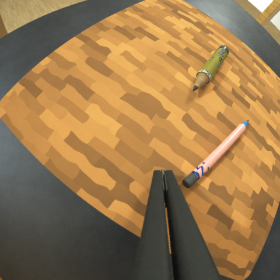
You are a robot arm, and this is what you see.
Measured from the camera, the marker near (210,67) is 17.8 cm away.
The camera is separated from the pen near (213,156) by 15.4 cm.
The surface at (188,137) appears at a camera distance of 16.4 cm.
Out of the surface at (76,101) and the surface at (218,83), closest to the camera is the surface at (76,101).
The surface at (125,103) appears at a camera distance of 16.2 cm.
